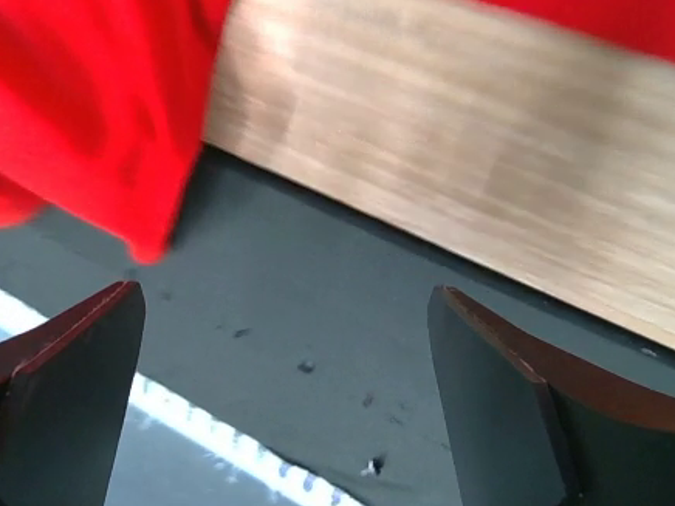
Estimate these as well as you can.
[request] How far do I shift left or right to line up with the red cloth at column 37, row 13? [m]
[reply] left: 0.075 meters
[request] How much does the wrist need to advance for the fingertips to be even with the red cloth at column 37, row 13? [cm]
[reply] 8.6 centimeters
